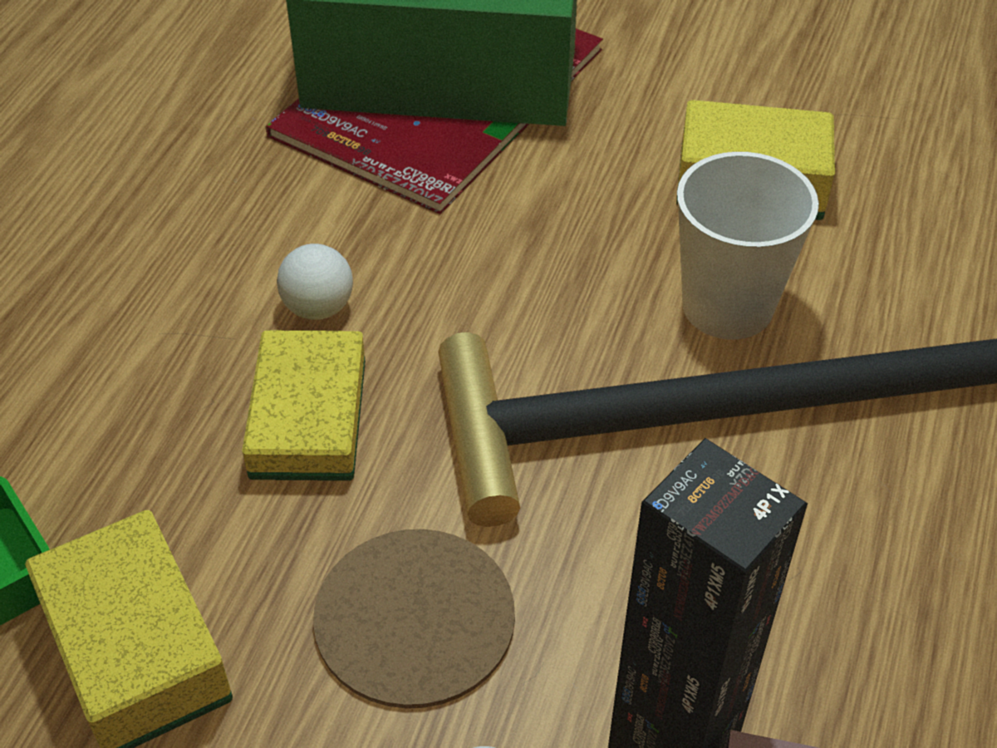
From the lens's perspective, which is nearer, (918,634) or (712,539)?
(712,539)

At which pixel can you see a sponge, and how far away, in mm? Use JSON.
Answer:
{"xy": [305, 406], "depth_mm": 725}

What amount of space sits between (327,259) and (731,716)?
0.342 metres

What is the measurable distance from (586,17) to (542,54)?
0.152 m

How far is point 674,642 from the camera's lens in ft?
1.726

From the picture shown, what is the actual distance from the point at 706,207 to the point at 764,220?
3.4 cm

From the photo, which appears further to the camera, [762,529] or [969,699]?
[969,699]

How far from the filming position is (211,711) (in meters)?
0.637

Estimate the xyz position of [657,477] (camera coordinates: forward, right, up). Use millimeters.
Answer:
(726, 83, -54)

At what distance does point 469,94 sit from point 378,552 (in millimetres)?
332

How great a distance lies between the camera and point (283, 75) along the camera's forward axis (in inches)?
37.29

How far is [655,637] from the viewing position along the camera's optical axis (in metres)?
0.534

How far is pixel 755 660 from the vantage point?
0.555 meters

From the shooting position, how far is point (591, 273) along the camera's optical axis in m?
0.824

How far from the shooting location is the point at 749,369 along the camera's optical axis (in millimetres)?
744

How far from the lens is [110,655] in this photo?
61.4cm

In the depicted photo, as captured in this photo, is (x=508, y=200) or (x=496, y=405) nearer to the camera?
(x=496, y=405)

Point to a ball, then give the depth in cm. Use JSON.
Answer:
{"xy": [314, 282], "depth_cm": 76.8}

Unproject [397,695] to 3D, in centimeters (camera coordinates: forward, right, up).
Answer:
(64.0, -4.6, -14.8)
